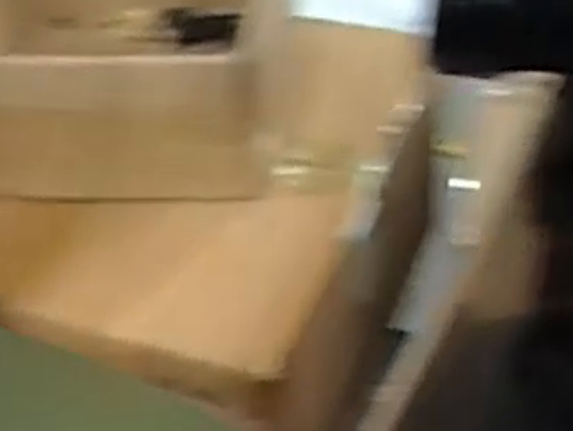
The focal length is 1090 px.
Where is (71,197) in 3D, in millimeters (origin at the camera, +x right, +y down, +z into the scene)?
(-206, -17, 1052)

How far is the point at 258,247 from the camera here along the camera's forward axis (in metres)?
1.027

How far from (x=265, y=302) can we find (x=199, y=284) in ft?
0.220

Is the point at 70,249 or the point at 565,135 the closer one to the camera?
the point at 565,135

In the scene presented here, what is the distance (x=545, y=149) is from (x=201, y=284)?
39.3cm

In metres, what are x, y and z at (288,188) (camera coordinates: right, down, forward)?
(0.002, -0.025, 1.043)

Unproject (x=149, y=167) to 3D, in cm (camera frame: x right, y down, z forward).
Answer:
(-13.0, -4.6, 104.3)

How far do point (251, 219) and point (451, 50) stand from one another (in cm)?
34.4

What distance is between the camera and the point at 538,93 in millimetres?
720

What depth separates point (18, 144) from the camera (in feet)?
3.440

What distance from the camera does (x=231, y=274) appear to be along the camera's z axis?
40.14 inches

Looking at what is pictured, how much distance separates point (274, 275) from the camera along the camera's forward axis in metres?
1.011

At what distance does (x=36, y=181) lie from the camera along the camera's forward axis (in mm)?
1052

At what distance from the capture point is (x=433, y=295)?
73.7 cm

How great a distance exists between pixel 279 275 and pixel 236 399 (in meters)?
0.120

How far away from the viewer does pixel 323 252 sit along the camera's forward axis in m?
1.015

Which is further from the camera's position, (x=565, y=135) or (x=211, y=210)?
(x=211, y=210)

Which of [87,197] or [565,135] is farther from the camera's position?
[87,197]

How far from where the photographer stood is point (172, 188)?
1046 mm

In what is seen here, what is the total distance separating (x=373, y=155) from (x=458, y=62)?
0.302m

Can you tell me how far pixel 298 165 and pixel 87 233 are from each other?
0.212 m
